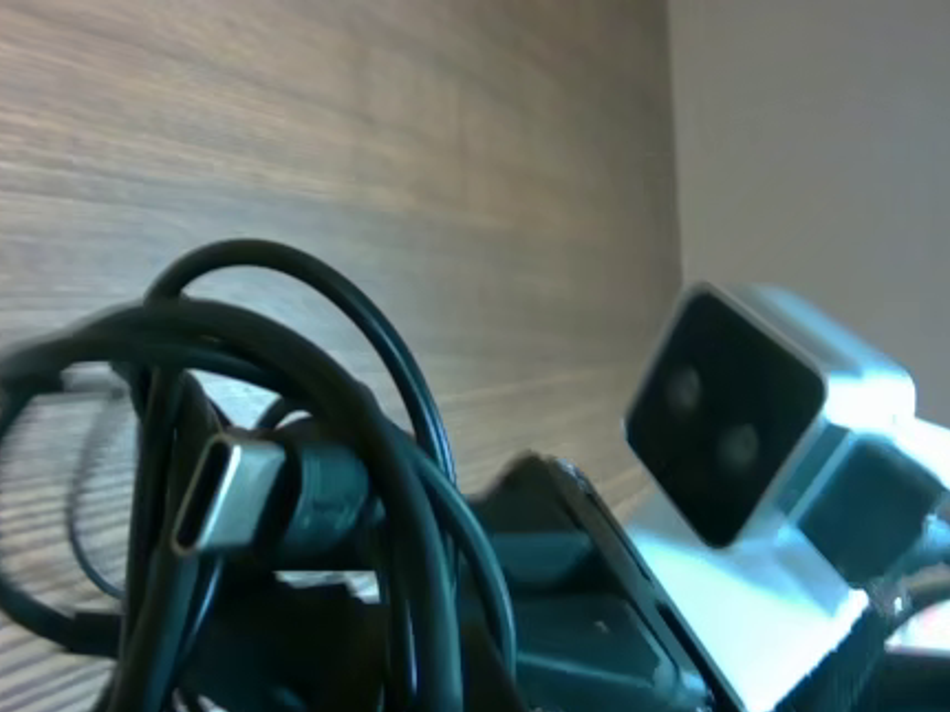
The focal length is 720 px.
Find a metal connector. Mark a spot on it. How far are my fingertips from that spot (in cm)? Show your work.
Where the fingertips would meet: pixel (419, 651), depth ≈ 9.5 cm
Metal connector: pixel (241, 461), depth ≈ 9.0 cm
Forward = object depth − fingertip depth = 9.0 − 9.5 = -0.5 cm
Right of the fingertips ≈ -2.2 cm
Down from the fingertips ≈ -2.6 cm
Total distance = √(forward² + right² + down²) = √((-0.5)² + (-2.2)² + (-2.6)²) = 3.4 cm
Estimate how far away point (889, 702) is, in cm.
16.8
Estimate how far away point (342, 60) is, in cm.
40.4
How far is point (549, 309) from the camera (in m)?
0.602
